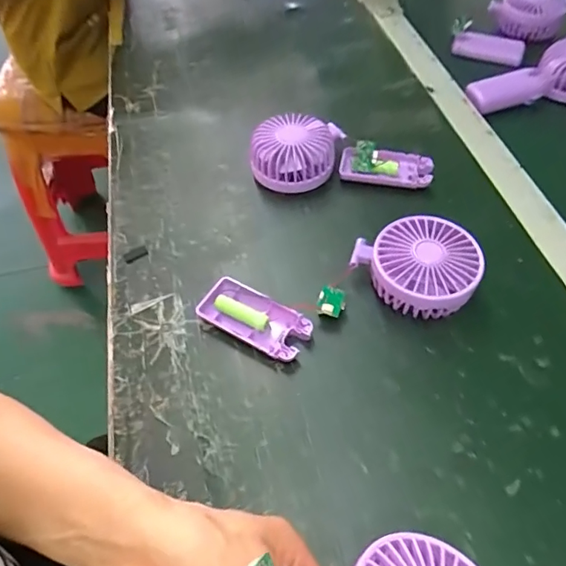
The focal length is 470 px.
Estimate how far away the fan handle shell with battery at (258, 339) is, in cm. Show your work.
Edge pixels: (212, 287), (309, 340)
Actual span ~ 9.3 cm
Span in pixels = sqrt((309 - 212)**2 + (340 - 287)**2) = 111 px
Depth = focal length * actual span / span in pixels = 470 * 9.3 / 111 = 39.4 cm
